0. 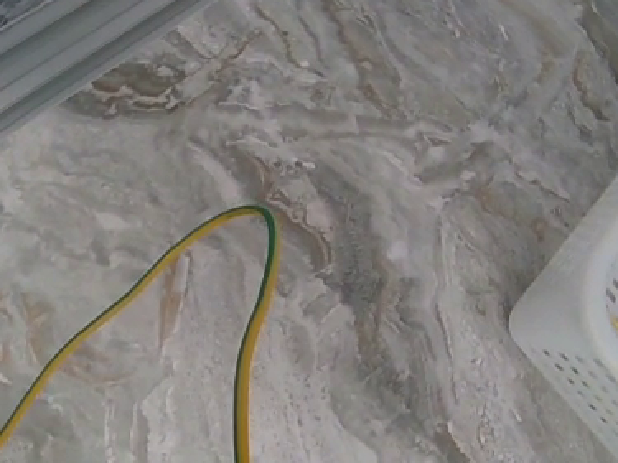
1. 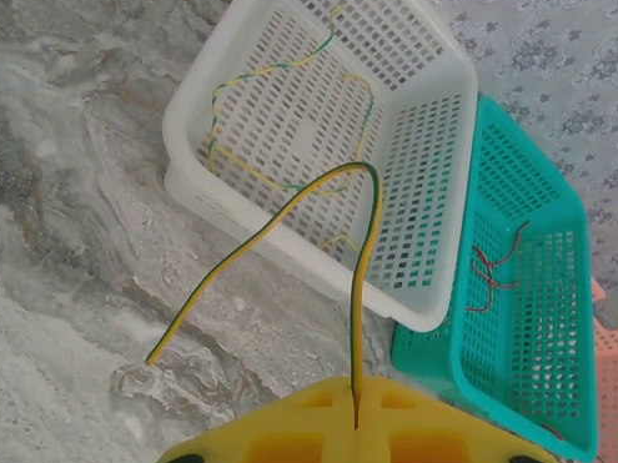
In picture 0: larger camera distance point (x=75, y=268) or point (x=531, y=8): Point (x=531, y=8).
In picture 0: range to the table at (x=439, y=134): 43 centimeters.
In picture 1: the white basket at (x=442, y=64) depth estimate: 55 centimeters.
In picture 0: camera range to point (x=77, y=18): 35 centimeters.
